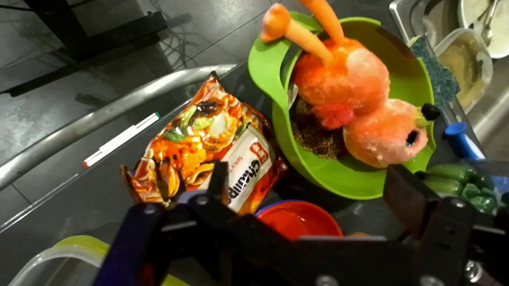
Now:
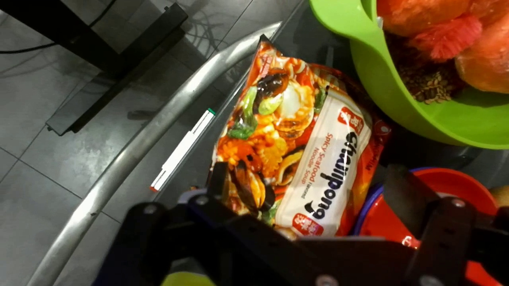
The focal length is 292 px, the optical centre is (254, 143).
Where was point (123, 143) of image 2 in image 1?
[62, 121]
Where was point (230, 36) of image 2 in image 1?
[200, 57]
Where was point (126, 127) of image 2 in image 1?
[70, 107]
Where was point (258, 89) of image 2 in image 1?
[197, 108]
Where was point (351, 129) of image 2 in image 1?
[257, 158]
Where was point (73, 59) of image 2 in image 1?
[37, 26]
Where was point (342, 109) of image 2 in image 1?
[255, 142]
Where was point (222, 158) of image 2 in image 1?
[153, 151]
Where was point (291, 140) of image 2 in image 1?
[210, 153]
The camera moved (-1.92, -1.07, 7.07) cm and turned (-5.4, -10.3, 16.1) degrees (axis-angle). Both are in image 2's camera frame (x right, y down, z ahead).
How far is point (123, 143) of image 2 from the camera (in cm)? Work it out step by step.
Same point in image 1: (62, 121)
Lens distortion: small
Without the rotation = (62, 121) rotated by (5.4, 10.3, -16.1) degrees = (127, 139)
Disparity in x = 127 − 123 = 4 px, too small to triangulate
Estimated depth ≈ 102.6 cm
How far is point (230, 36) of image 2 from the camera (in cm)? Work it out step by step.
Same point in image 1: (200, 57)
Lens distortion: small
Without the rotation = (200, 57) rotated by (5.4, 10.3, -16.1) degrees = (226, 40)
Disparity in x = 226 − 230 = -4 px, too small to triangulate
Estimated depth ≈ 104.9 cm
